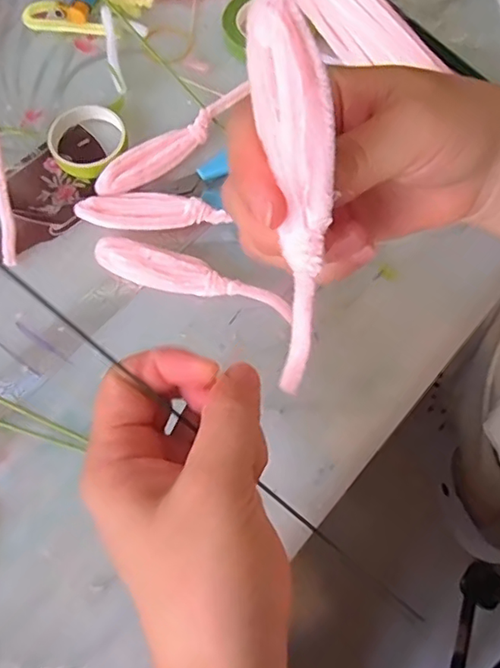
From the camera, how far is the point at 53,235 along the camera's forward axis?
34.5cm

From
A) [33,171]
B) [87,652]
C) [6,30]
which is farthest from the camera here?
[6,30]

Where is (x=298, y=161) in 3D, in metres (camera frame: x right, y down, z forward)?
(0.015, -0.052, 0.165)

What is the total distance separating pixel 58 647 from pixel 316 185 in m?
0.244

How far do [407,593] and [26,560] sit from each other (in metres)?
0.602

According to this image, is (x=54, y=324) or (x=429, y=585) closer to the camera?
(x=54, y=324)

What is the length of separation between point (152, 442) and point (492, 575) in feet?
1.993

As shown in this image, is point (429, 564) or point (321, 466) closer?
point (321, 466)

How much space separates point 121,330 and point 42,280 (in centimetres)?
6.0

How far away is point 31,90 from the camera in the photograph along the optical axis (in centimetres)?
39.1

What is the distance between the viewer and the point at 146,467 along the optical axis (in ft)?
0.644

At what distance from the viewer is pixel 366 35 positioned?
351mm

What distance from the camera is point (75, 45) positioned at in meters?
0.403

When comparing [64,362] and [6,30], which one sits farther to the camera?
[6,30]

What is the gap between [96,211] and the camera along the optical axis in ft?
1.121

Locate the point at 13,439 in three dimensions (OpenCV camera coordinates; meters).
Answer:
(-0.127, 0.056, 0.299)

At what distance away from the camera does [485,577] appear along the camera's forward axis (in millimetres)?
662

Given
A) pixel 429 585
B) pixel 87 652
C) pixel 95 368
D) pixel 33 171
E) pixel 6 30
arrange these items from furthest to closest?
pixel 429 585
pixel 6 30
pixel 33 171
pixel 95 368
pixel 87 652

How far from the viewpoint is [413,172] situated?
192mm

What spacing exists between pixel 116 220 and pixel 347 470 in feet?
0.663

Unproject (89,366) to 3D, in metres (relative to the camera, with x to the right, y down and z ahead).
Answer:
(-0.091, 0.018, 0.315)

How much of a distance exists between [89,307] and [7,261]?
2.33 inches

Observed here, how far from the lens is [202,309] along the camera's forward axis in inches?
12.94
